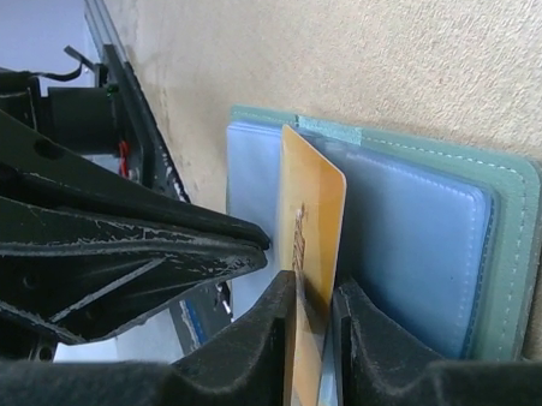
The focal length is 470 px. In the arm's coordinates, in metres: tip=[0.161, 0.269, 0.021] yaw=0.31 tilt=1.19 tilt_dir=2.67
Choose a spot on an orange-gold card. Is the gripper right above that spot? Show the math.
Orange-gold card: pixel (313, 186)
Going straight down, the gripper lands at: (348, 272)
Gap right in the image ≈ 0.008 m (as if seen from straight overhead; perspective puts the point's pixel left of the landing spot)
Gap up in the image ≈ 0.030 m
Image right, in the arm's axes = (cos(yaw), sin(yaw)) = (cos(0.31), sin(0.31)) = (0.952, 0.305)
Image up, in the arm's axes = (-sin(yaw), cos(yaw)) = (-0.305, 0.952)
Move = gap right * image right + gap up * image up = 0.008 * (0.952, 0.305) + 0.030 * (-0.305, 0.952) = (-0.002, 0.031) m
Goal = tip + move = (0.161, 0.269) + (-0.002, 0.031) = (0.159, 0.300) m
Length of the move = sqrt((-0.002)^2 + 0.031^2) = 0.031 m
Lined up (within 0.02 m)? 0.031 >= 0.02, so no
